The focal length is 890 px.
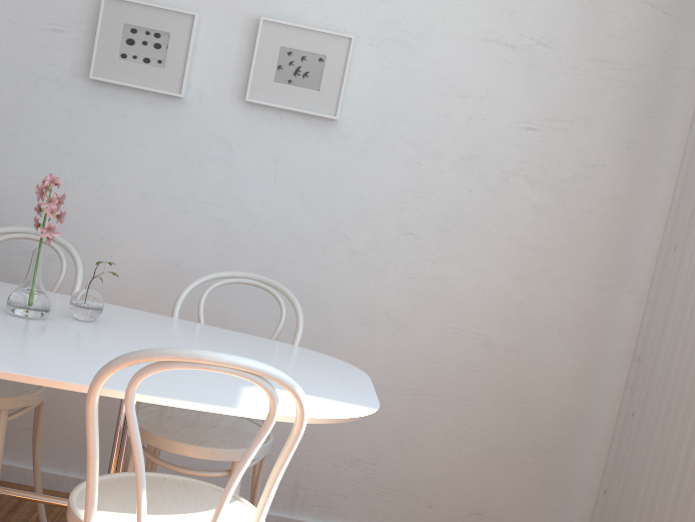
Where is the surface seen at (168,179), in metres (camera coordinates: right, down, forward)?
(-0.60, -0.27, 2.97)

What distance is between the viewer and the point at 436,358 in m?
3.08

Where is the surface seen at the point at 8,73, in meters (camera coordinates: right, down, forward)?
(-1.12, -0.62, 2.91)

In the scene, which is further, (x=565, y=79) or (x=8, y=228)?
(x=565, y=79)

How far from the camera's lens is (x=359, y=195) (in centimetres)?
301

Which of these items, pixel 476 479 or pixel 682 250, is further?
pixel 476 479

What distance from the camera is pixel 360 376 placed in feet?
7.33

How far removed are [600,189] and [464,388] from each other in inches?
32.2

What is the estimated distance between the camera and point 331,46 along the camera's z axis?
2920 mm

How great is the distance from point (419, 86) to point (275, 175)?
0.56 m

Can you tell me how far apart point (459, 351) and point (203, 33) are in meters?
1.37

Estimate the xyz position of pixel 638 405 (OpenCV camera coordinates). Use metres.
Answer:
(0.90, 0.45, 2.79)

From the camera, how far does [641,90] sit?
3035mm

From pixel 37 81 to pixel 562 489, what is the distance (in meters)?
2.28

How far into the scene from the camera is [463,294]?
3.06m

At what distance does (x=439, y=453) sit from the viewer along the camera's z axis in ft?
10.2

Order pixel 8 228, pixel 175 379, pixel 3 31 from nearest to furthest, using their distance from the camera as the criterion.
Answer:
pixel 175 379 < pixel 8 228 < pixel 3 31

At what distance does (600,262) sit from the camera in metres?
3.08

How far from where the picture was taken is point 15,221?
2.96 metres

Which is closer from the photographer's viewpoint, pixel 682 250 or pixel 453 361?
pixel 682 250

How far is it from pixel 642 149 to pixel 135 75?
170 cm

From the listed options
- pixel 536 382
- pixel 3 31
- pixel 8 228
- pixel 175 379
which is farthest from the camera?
pixel 536 382

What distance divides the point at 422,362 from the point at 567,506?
74 centimetres
